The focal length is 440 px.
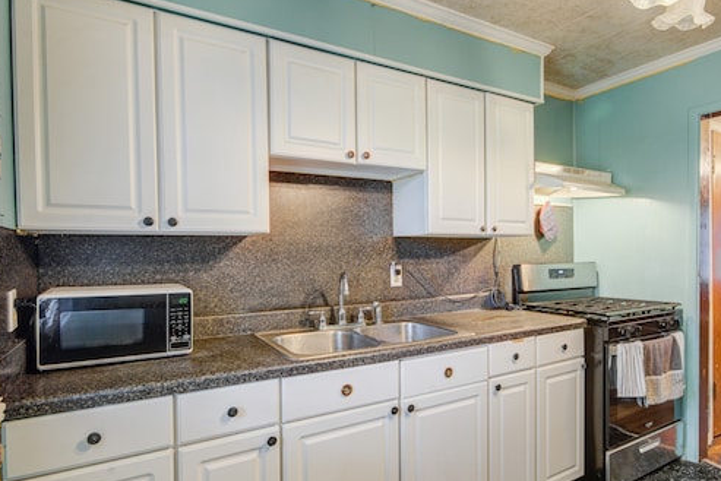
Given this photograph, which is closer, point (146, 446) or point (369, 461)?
point (146, 446)

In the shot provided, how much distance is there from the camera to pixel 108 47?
158cm

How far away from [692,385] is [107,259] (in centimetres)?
327

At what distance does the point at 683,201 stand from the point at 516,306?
3.99 ft

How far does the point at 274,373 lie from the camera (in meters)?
1.48

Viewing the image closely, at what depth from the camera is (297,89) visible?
1879 millimetres

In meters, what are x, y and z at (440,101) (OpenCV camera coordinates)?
(0.41, -0.70, 2.23)

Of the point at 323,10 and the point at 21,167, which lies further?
the point at 323,10

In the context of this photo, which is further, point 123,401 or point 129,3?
point 129,3

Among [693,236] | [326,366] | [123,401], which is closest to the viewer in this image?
[123,401]

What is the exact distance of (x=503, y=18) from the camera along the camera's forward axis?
2291 millimetres

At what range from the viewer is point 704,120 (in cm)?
257

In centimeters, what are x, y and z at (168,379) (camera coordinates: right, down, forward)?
(-58, 42, 135)

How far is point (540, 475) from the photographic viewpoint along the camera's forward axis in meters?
2.09

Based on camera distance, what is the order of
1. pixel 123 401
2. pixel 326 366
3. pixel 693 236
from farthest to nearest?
pixel 693 236
pixel 326 366
pixel 123 401

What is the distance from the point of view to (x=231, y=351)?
170 centimetres

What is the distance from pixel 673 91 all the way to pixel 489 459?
8.26 feet

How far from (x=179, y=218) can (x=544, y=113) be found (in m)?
2.64

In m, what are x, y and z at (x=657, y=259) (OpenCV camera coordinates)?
(1.96, 0.13, 2.76)

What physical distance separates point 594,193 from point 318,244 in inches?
76.1

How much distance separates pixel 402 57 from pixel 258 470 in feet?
6.04

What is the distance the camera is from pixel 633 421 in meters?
2.30

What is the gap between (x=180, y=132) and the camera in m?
1.67
